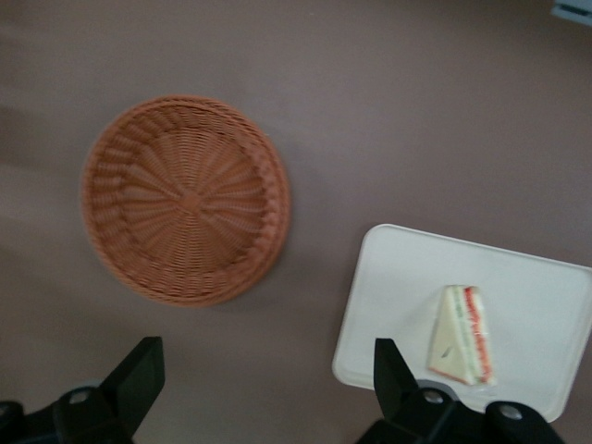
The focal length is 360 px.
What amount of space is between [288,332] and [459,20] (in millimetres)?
526

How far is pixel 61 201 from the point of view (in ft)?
1.800

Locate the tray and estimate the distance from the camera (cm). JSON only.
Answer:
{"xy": [399, 287], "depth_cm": 55.6}

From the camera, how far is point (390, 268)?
21.75 inches

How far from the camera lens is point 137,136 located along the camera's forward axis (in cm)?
51.1

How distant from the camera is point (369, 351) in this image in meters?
0.570

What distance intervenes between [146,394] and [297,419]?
52.3 cm

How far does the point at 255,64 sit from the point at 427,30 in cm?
25.1

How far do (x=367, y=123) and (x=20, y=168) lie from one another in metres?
0.529

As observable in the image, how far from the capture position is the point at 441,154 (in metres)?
0.530

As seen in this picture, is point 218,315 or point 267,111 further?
point 218,315

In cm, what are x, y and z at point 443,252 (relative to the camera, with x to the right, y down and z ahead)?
(22.2, 3.9, 54.8)

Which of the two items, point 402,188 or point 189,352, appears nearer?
point 402,188

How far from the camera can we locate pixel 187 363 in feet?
1.896

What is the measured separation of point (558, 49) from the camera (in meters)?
0.509

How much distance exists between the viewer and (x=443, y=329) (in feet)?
1.849

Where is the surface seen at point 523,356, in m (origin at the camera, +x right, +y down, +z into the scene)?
(0.357, 0.207, 0.567)
